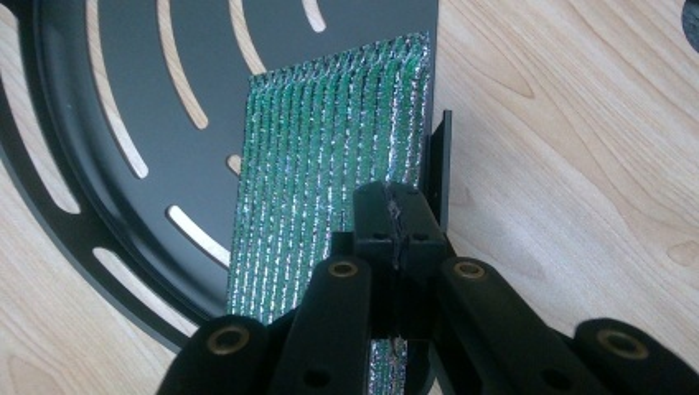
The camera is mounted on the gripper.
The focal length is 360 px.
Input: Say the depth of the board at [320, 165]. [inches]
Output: Relative to the camera, the board at [320, 165] sits at a depth of 5.5 inches.
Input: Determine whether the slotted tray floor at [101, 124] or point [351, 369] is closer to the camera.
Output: Out of the slotted tray floor at [101, 124] and point [351, 369], closest to the camera is point [351, 369].
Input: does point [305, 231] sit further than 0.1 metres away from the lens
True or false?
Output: True.
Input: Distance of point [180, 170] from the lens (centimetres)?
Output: Point [180, 170] lies at roughly 18.6 centimetres from the camera.
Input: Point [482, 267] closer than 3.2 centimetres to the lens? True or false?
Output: False.
